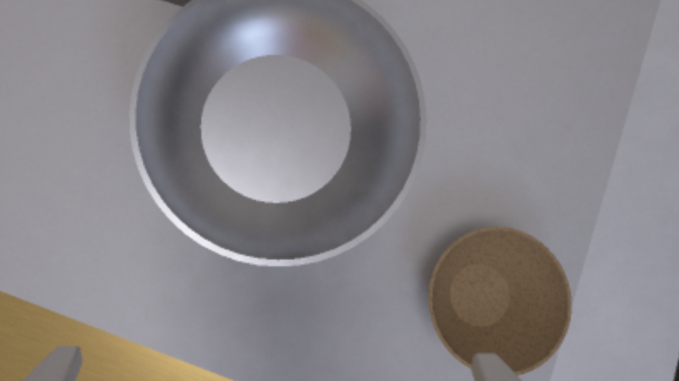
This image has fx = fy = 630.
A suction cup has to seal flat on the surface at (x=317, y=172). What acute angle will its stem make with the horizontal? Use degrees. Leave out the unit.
90
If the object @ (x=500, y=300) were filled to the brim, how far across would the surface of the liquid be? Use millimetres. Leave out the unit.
80
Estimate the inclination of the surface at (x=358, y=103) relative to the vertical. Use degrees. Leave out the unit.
61
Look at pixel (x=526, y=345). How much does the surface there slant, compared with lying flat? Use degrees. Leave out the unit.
58
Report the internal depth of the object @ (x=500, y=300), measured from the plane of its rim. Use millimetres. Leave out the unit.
32
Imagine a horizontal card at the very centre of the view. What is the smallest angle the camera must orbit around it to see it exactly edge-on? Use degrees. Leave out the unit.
81
